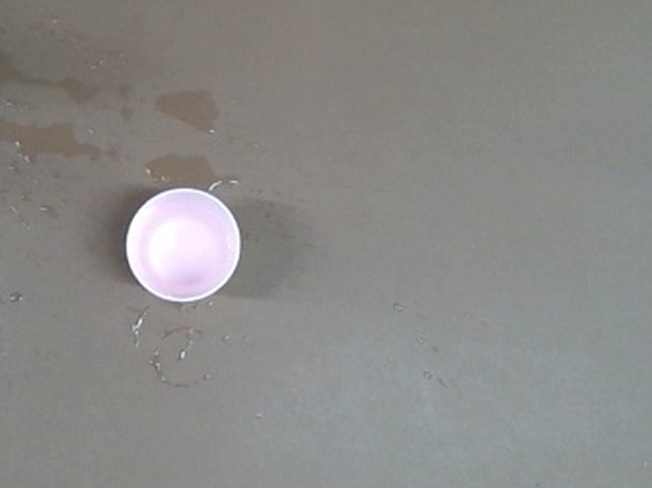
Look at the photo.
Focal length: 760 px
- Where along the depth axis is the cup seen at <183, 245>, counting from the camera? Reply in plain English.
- The camera sees the cup seen at <183, 245> at a depth of 55.6 centimetres.
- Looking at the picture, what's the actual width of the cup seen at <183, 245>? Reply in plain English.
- Side to side, the width of the cup seen at <183, 245> is about 8.3 centimetres.
